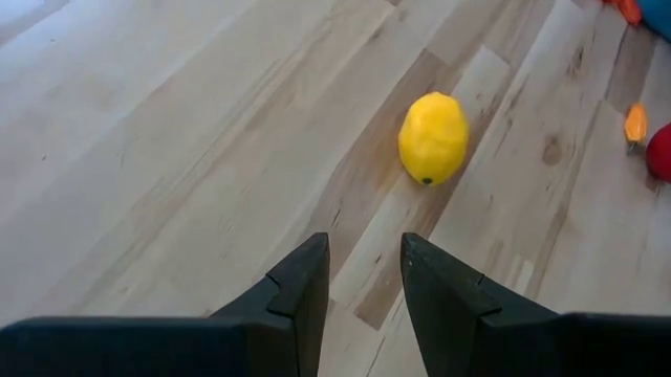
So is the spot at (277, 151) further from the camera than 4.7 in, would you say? yes
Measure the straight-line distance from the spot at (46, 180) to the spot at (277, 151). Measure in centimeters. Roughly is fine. Around 14 cm, point to point.
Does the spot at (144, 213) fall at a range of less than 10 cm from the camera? no
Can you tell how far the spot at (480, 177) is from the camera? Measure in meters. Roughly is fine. Roughly 0.28 m from the viewpoint.
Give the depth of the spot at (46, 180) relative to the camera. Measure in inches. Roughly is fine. Looks like 8 in.
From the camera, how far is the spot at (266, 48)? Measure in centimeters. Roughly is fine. That's 27 cm.
